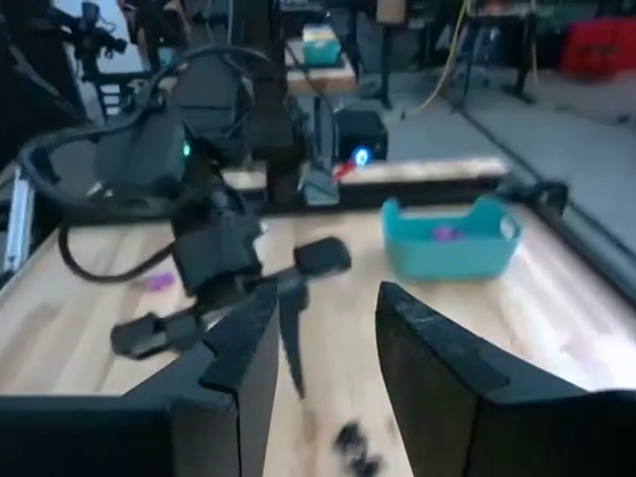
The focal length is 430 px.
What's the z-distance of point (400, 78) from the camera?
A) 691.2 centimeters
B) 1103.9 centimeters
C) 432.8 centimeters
C)
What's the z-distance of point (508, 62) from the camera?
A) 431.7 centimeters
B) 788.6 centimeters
A)
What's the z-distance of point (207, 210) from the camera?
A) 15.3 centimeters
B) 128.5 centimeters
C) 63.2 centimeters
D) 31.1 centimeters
D)
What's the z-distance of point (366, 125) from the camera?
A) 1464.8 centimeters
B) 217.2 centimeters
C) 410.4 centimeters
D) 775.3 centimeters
B)
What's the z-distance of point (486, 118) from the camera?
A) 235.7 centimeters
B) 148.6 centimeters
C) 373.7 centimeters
C)
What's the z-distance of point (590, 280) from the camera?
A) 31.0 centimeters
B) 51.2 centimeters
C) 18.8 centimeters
B)
